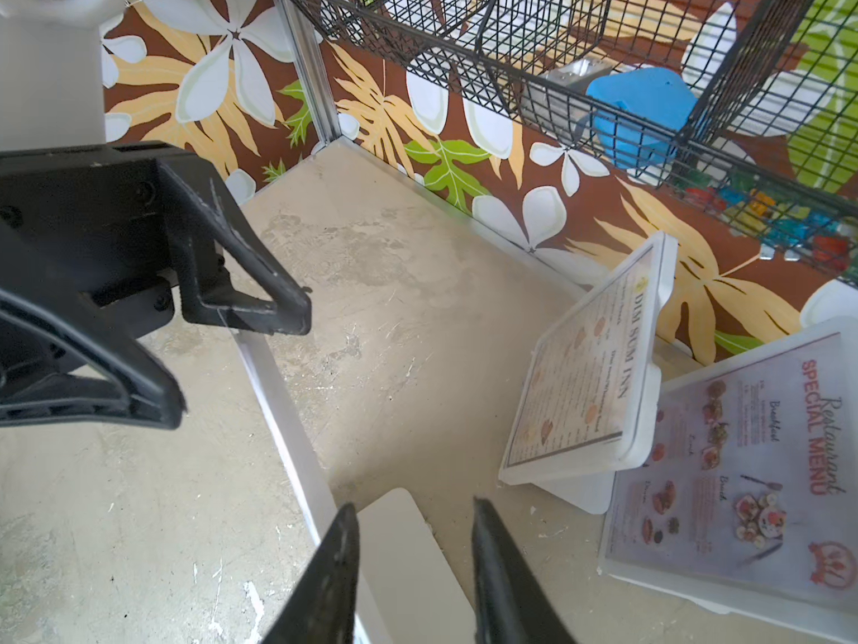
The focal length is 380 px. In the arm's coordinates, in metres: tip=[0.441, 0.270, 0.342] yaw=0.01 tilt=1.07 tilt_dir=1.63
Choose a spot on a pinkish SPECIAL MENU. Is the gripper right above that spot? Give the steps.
Pinkish SPECIAL MENU: pixel (736, 505)
Going straight down, the gripper lands at: (443, 569)
Offset right in the picture ≈ 0.197 m
Offset up in the picture ≈ 0.030 m
Picture right, in the arm's axes = (cos(yaw), sin(yaw)) = (cos(0.01), sin(0.01)) = (1.000, 0.010)
Picture up, in the arm's axes = (-sin(yaw), cos(yaw)) = (-0.010, 1.000)
Move = offset right × picture right + offset up × picture up = 0.197 × (1.000, 0.010) + 0.030 × (-0.010, 1.000) = (0.197, 0.032) m
Goal = tip + move = (0.441, 0.270) + (0.197, 0.032) = (0.638, 0.302) m
Distance to move = √(0.197² + 0.032²) = 0.200 m
Lined up (within 0.02 m)? 0.200 ≥ 0.02, so no
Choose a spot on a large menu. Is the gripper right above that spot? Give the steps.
Large menu: pixel (584, 379)
Going straight down, the gripper lands at: (443, 569)
Offset right in the picture ≈ 0.118 m
Offset up in the picture ≈ 0.114 m
Picture right, in the arm's axes = (cos(yaw), sin(yaw)) = (cos(0.01), sin(0.01)) = (1.000, 0.010)
Picture up, in the arm's axes = (-sin(yaw), cos(yaw)) = (-0.010, 1.000)
Move = offset right × picture right + offset up × picture up = 0.118 × (1.000, 0.010) + 0.114 × (-0.010, 1.000) = (0.117, 0.115) m
Goal = tip + move = (0.441, 0.270) + (0.117, 0.115) = (0.558, 0.385) m
Distance to move = √(0.117² + 0.115²) = 0.164 m
Lined up (within 0.02 m)? 0.164 ≥ 0.02, so no
